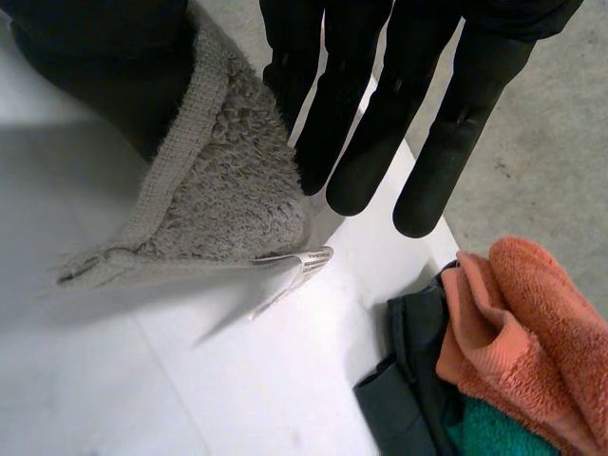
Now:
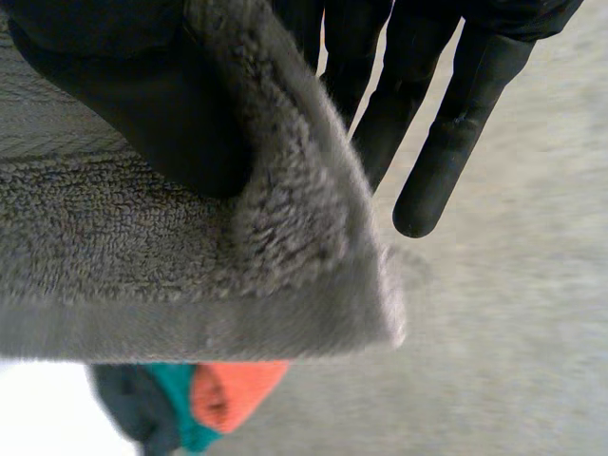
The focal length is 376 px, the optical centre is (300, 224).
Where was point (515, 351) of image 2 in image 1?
out of view
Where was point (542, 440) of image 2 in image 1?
out of view
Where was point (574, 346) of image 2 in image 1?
out of view
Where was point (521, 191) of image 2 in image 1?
out of view
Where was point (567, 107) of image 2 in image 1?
out of view
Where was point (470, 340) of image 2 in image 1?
out of view
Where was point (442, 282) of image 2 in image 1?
out of view
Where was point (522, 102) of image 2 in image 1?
out of view
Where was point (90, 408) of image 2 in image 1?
out of view
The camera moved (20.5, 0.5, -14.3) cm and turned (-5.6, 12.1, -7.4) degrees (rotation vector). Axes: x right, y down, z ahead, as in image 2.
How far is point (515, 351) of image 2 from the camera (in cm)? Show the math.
Match in image 1: out of view, so can't triangulate
Estimated depth ≈ 72.3 cm
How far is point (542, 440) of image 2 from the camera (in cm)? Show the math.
Match in image 1: out of view, so can't triangulate
Estimated depth ≈ 76.9 cm
